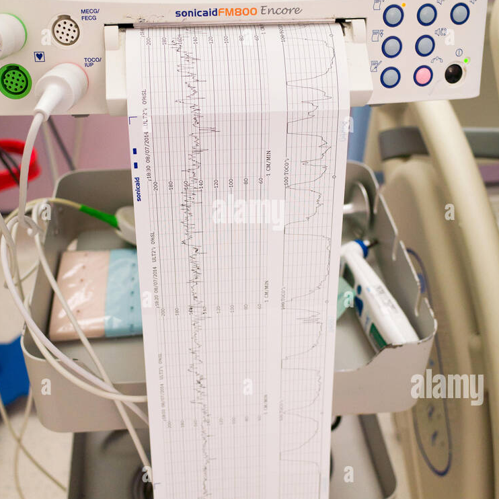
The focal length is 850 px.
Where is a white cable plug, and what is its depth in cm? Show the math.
Location: (60, 89)
Edge pixels: (35, 113), (82, 68)
Size in pixels = √((82 − 35)² + (113 − 68)²) = 65 px
Actual size ≈ 4.6 cm
Distance from the camera = focal length × actual size / size in pixels = 850 × 4.6 / 65 = 60.2 cm
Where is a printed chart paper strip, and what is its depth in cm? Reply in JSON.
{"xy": [239, 318], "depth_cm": 63.9}
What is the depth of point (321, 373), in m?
0.652
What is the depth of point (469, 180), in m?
0.832
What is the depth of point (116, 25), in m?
0.606
